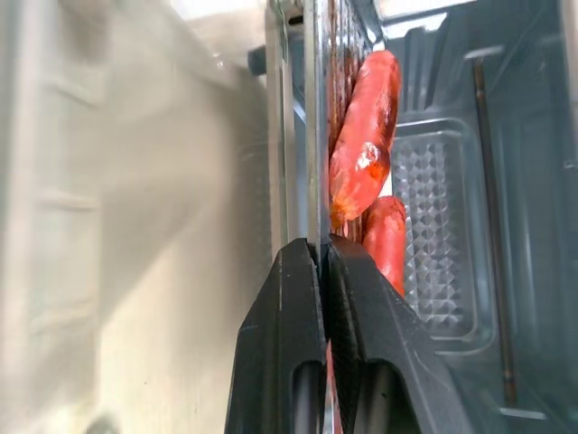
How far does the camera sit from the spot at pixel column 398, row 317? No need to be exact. about 0.06 metres
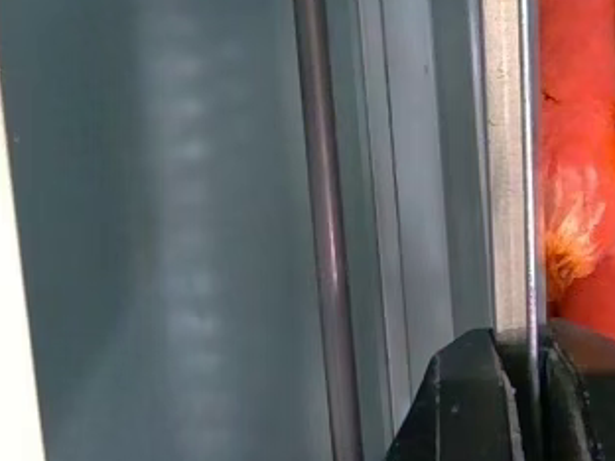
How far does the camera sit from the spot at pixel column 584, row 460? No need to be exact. about 0.06 metres
